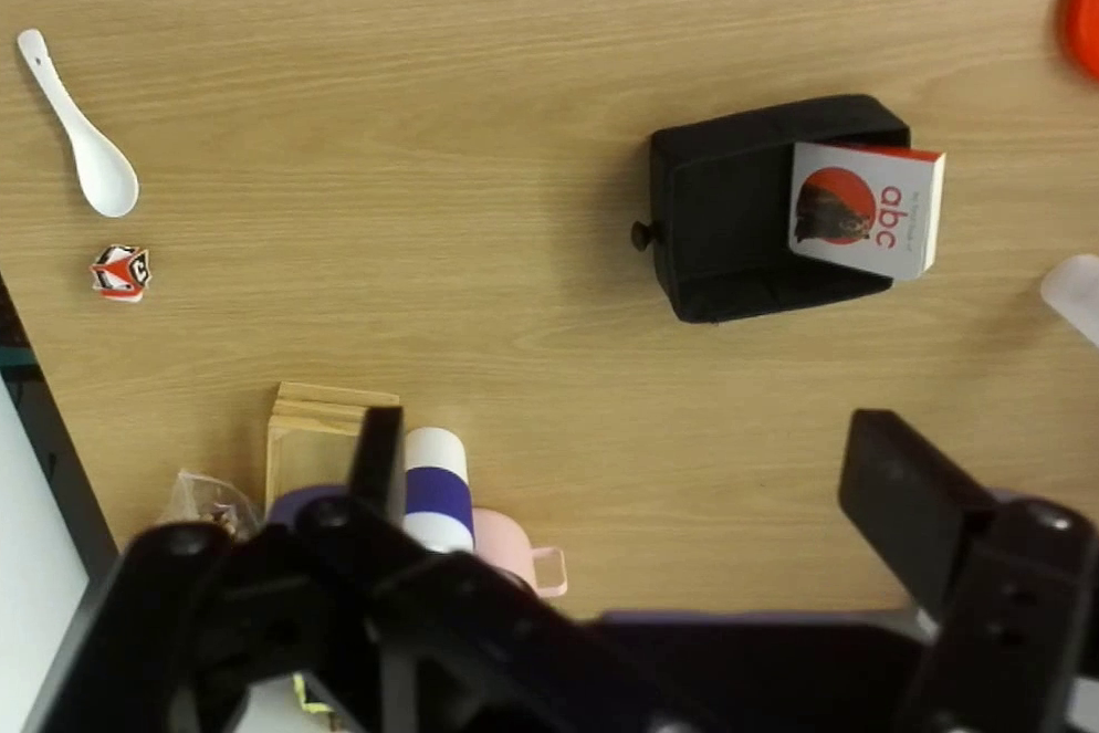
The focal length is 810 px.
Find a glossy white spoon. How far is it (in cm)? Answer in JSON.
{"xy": [103, 167], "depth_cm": 63.3}
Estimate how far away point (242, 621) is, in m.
0.110
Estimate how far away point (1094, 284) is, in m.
0.670
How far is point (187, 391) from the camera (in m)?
0.773
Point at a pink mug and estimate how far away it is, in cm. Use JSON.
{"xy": [505, 548], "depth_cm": 82.9}
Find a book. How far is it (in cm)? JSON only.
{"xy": [864, 200], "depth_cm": 59.1}
